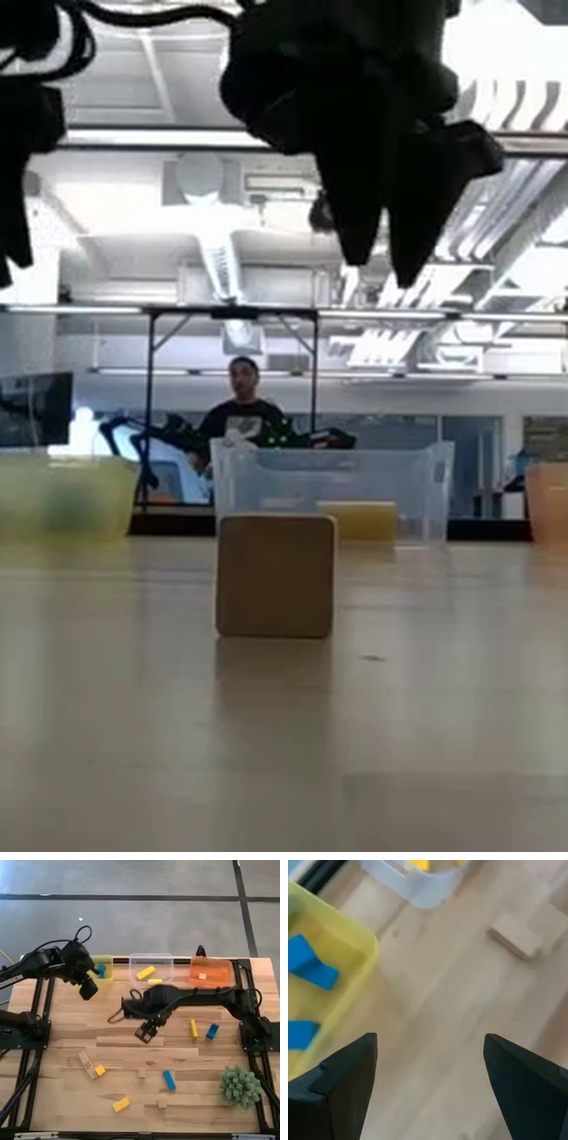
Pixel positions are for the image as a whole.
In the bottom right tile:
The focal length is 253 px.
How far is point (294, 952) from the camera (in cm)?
25.1
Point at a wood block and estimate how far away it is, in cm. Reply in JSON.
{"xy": [521, 934], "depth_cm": 30.2}
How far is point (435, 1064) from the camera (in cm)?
28.8
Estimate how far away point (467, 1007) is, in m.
0.30
